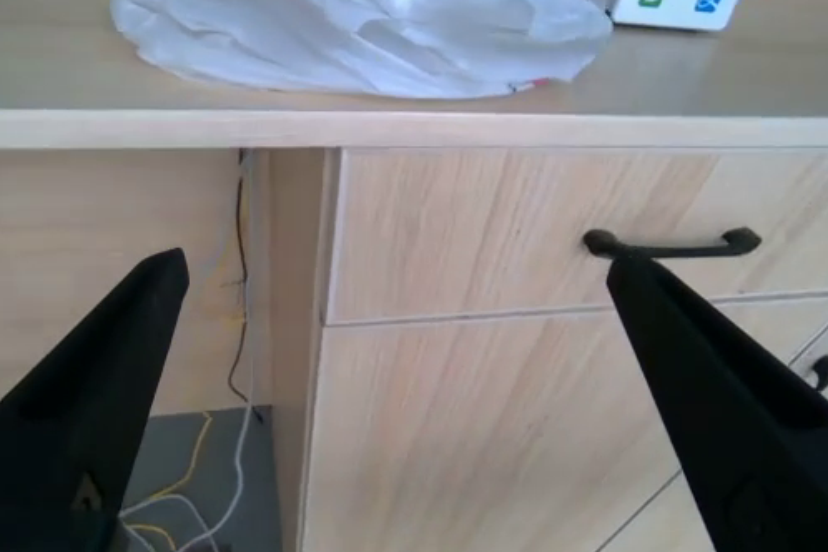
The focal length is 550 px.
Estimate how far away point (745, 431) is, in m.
0.084
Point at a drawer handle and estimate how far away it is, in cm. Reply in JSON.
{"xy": [740, 238], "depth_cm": 34.9}
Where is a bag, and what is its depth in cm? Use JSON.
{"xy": [401, 37], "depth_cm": 23.4}
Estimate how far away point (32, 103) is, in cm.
23.3
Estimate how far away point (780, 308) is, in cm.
43.0
